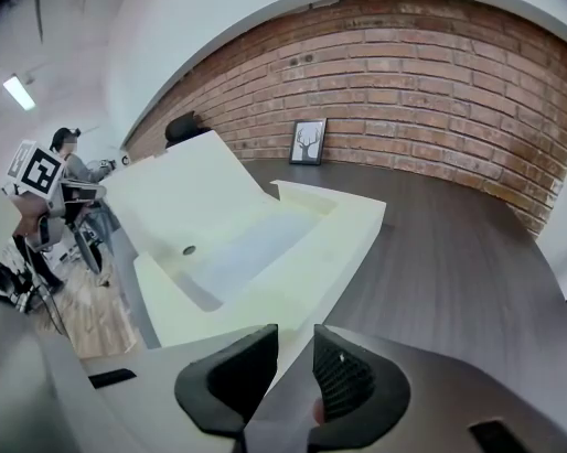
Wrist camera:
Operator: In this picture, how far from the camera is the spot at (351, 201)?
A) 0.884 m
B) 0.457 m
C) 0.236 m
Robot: C)
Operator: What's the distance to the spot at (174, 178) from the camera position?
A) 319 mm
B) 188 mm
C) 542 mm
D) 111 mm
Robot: A)
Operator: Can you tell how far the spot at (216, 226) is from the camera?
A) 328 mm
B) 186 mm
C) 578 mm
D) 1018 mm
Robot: A)
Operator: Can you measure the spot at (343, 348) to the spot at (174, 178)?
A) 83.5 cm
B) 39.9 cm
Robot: B)
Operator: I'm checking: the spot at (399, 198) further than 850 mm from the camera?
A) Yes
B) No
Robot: B)
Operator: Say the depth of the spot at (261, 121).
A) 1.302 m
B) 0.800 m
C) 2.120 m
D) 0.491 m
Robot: B)
